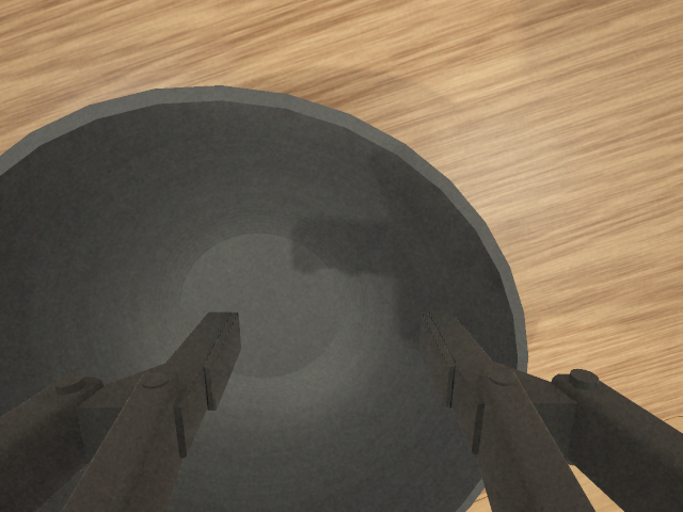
- Vertically, in the tool's frame, how far is it from the tool tip's line to the bowl at (272, 251)?
- Up 0.6 cm
- Vertically, in the tool's frame, how far is it from the tool tip's line to the spot at (610, 225)?
- Up 1.3 cm
- Vertically, in the tool's frame, how far is it from the tool tip's line to the spot at (210, 184)?
- Up 3.3 cm
- Vertically, in the tool's frame, how far is it from the tool tip's line to the spot at (231, 257)?
- Up 0.3 cm
- How far ahead of your fingertips is the bowl at (272, 251), counting only the way the gripper faces?
- 5.6 cm
